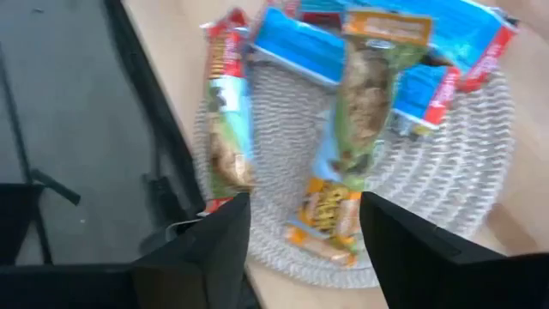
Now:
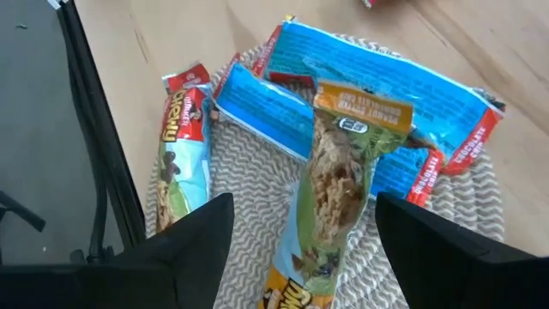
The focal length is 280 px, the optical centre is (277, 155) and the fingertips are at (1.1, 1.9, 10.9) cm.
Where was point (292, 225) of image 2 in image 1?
[327, 137]
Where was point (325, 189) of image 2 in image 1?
[356, 98]
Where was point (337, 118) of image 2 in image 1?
[365, 39]
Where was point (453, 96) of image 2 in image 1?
[469, 15]
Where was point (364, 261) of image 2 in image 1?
[388, 171]
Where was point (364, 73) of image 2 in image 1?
[388, 1]
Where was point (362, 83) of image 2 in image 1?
[387, 8]
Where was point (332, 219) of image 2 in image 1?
[363, 123]
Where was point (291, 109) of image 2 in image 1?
[322, 41]
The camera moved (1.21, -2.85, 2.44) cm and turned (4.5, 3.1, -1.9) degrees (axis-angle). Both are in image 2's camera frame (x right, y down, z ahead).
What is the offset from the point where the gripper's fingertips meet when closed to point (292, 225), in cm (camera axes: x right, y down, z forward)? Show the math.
Match in image 1: (327, 137)
Lens distortion: small
With the camera's turn undone = (327, 137) rotated by (-4.5, -3.1, 1.9) degrees = (312, 160)
Disparity in y = 160 - 225 = -65 px
Pixels from centre = 160 - 155 = 5 px
Depth = (focal length * move down - pixels from centre * move ahead) / disparity = (280 * (-2.85) - 5 * 2.44) / (-65) = (-798 - 12.2) / (-65) = -810.2 / (-65) = 12.5 cm
Right of the camera = (x - centre x) * depth / focal length = (292 - 277) * 12.5 / 280 = 0.7 cm
Down from the camera = (y - centre y) * depth / focal length = (225 - 155) * 12.5 / 280 = 3.1 cm
Offset = (right, down, depth) - fingertips = (0.7, 3.1, 12.5) - (1.1, 1.9, 10.9) = (-0.4, 1.2, 1.6) cm
Between the fingers? maybe
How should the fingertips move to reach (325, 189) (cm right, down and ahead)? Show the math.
Match in image 1: (356, 98)
Lens distortion: small
With the camera's turn undone = (356, 98) rotated by (-4.5, -3.1, 1.9) degrees = (340, 124)
Disparity in y = 124 - 189 = -65 px
Pixels from centre = 124 - 155 = -31 px
Depth = (focal length * move down - pixels from centre * move ahead) / disparity = (280 * (-2.85) - (-31) * 2.44) / (-65) = (-798 - (-75.64)) / (-65) = -722.36 / (-65) = 11.1 cm
Right of the camera = (x - centre x) * depth / focal length = (325 - 277) * 11.1 / 280 = 1.9 cm
Down from the camera = (y - centre y) * depth / focal length = (189 - 155) * 11.1 / 280 = 1.3 cm
Offset = (right, down, depth) - fingertips = (1.9, 1.3, 11.1) - (1.1, 1.9, 10.9) = (0.8, -0.6, 0.2) cm
Between the fingers? yes
